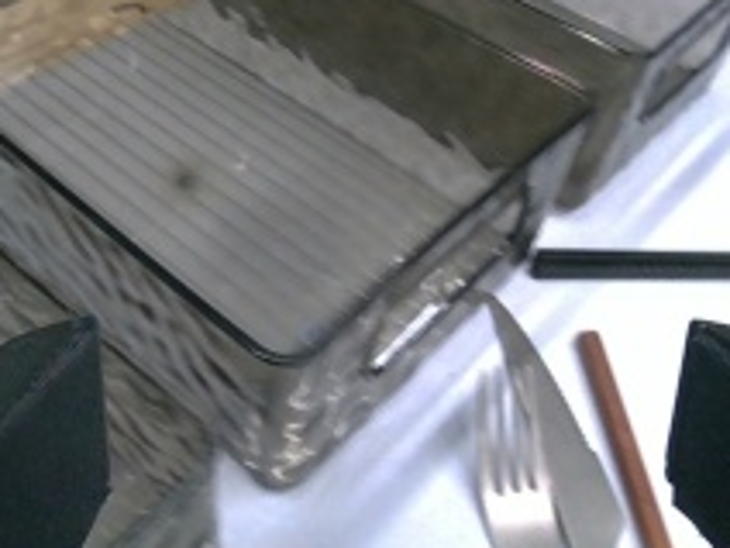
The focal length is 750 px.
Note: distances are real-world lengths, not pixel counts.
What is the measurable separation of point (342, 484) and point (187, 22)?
10.32 inches

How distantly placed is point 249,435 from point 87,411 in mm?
132

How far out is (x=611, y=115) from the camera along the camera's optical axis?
0.29m

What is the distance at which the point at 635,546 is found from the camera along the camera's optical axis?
23.8 cm

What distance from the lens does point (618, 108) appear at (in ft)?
0.96

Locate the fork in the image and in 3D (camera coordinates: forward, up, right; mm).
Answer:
[532,542], at (231, -84, 52)

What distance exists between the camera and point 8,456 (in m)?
0.07

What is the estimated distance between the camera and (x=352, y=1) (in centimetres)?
31.5

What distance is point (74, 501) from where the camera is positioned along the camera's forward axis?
85 mm

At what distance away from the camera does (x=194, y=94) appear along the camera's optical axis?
35.5 cm

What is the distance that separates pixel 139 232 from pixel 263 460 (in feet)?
0.40

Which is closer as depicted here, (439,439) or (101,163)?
(439,439)

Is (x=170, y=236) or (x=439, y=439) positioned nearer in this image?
(x=439, y=439)

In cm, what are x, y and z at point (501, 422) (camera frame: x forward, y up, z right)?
(26.0, -5.2, 4.7)

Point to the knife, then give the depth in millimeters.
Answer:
(573, 473), 248 millimeters

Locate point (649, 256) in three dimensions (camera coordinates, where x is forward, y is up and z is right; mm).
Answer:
(314, 7, 116)

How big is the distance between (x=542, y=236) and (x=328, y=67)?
0.12 meters

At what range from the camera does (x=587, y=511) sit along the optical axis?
24.0 centimetres

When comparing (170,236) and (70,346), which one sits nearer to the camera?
(70,346)
